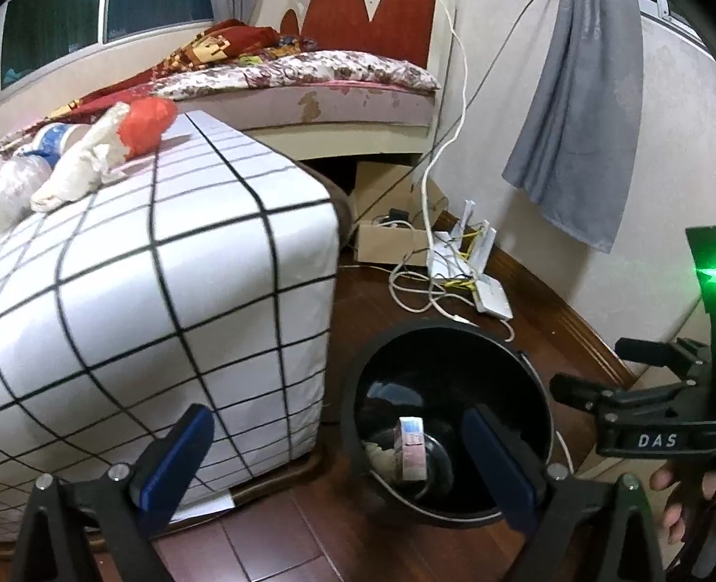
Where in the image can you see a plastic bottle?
[3,187]

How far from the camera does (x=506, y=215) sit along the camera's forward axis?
82.5cm

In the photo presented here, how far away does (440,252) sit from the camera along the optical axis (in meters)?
0.878

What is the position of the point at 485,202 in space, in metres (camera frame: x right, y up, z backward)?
(0.398, 0.282, -0.877)

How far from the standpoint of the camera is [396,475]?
40.3cm

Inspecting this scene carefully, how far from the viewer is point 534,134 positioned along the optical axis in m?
0.517

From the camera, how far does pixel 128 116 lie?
0.169 m

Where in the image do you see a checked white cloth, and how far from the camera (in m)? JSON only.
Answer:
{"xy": [144, 287], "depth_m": 0.094}

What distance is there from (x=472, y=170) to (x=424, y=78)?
0.322m

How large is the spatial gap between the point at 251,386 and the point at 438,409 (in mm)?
373

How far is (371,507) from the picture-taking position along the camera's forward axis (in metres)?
0.384

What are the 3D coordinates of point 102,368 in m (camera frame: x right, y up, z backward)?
(-0.104, -0.029, -0.091)

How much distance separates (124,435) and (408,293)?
2.326 feet

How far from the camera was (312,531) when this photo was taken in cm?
34.2

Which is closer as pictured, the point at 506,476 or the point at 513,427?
the point at 506,476

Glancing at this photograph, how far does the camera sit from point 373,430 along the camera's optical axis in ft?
1.488

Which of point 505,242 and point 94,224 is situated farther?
point 505,242

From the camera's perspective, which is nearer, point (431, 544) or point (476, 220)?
point (431, 544)

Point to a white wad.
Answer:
(78, 170)

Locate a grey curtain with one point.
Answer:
(579,127)

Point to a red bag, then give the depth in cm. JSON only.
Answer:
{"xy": [146, 125], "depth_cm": 18.0}

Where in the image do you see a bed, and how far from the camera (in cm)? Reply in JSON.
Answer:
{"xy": [319, 87], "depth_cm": 61.9}

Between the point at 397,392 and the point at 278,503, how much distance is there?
0.250 metres
